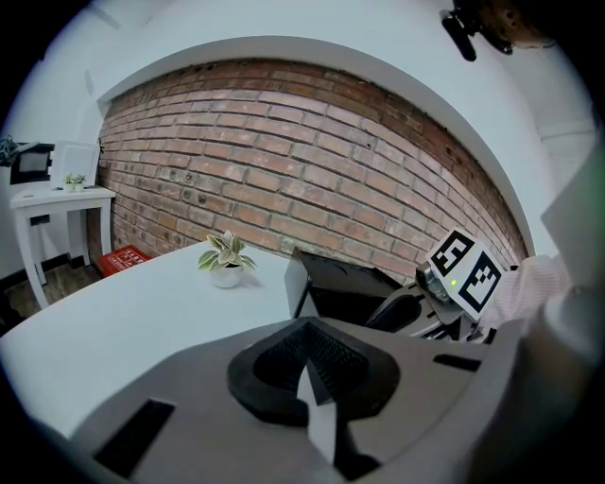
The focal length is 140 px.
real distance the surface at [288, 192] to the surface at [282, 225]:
10.4 centimetres
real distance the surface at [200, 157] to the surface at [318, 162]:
41.1 centimetres
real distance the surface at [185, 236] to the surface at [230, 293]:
41.6 centimetres
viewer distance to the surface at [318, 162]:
40.1 centimetres
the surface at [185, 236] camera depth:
44.8 centimetres
